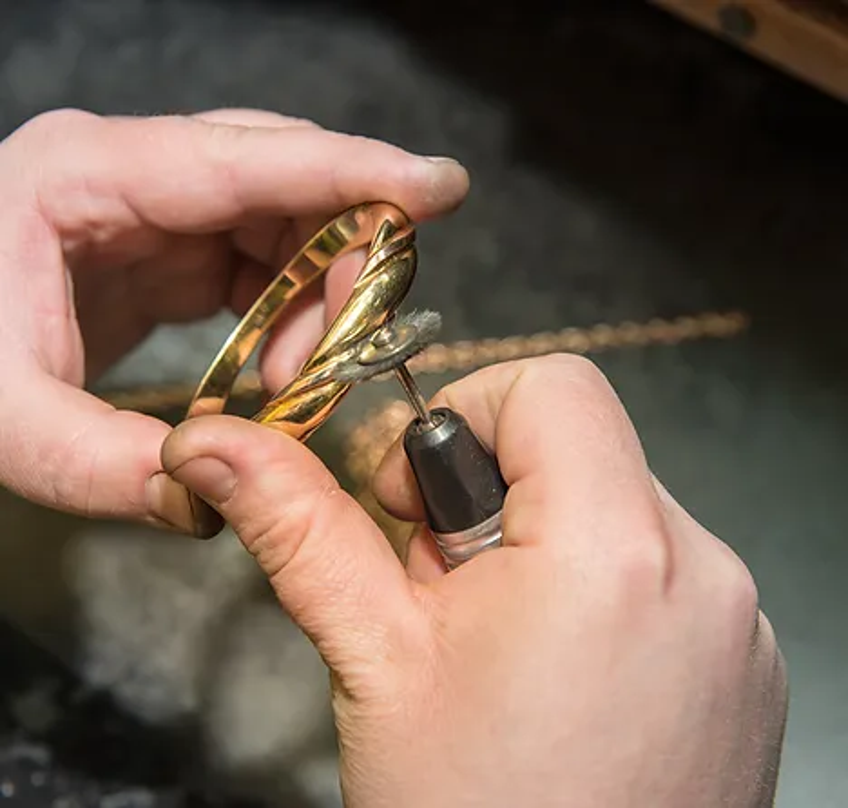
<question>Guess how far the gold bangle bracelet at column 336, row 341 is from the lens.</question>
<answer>roughly 30.2cm</answer>
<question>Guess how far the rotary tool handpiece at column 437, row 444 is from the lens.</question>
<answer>roughly 29.6cm</answer>
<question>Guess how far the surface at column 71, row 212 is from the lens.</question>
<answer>roughly 37.1cm</answer>
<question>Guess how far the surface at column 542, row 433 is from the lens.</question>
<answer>roughly 30.0cm</answer>
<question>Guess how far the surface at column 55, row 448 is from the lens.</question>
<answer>roughly 34.0cm</answer>
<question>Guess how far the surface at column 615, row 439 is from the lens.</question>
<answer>roughly 30.1cm</answer>
